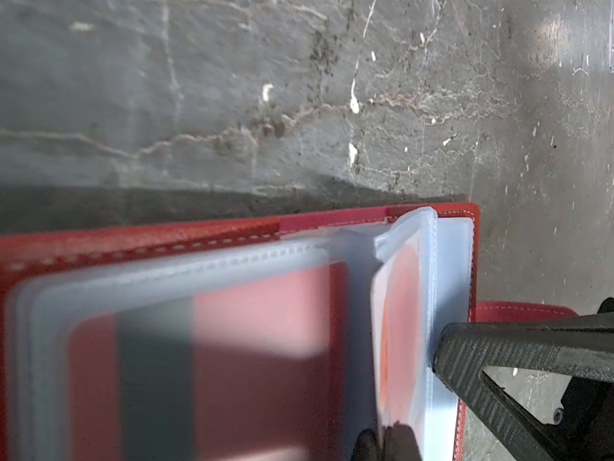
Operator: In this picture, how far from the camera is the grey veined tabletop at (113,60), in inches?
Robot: 2.9 inches
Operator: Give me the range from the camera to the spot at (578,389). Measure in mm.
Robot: 145 millimeters
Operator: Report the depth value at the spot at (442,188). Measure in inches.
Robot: 5.9 inches
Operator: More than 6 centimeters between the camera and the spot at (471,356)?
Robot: yes
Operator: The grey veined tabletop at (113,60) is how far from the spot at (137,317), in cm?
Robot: 3.8 centimeters
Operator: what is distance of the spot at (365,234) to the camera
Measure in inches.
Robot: 3.9 inches
